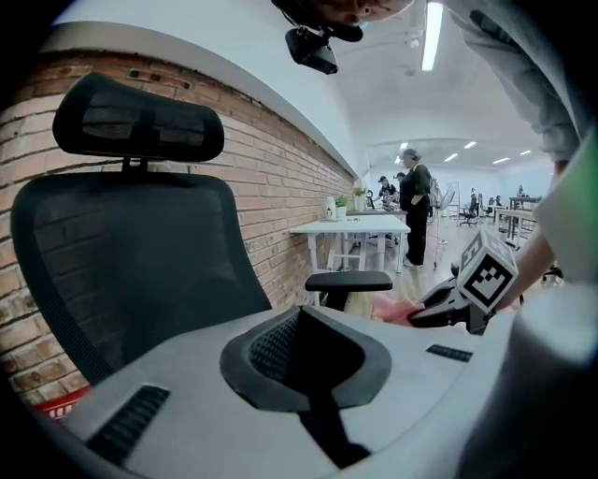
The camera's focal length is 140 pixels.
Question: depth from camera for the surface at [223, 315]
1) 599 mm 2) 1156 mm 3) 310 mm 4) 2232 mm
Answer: 3

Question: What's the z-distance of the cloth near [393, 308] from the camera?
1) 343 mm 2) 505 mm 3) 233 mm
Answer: 3

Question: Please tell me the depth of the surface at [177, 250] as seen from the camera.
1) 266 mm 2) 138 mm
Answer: 1

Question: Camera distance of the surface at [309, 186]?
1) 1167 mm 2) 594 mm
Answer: 1

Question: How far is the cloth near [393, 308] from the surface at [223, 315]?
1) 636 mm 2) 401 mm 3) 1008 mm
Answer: 2

